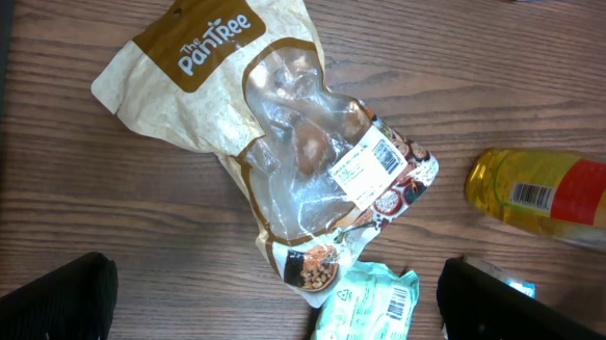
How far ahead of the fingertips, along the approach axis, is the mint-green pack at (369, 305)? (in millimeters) approximately 110 mm
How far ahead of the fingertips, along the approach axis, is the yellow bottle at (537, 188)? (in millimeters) approximately 124 mm
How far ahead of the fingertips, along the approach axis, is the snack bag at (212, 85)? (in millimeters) approximately 126 mm
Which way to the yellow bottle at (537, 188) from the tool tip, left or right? right
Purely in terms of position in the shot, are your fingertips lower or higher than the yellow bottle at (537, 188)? lower
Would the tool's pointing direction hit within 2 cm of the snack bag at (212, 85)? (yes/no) no
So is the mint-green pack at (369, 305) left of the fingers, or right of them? right
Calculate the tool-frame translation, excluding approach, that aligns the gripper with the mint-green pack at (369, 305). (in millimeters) 73 mm right; 147 mm down
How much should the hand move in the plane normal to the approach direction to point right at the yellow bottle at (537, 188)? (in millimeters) 180 mm right; 50 mm down
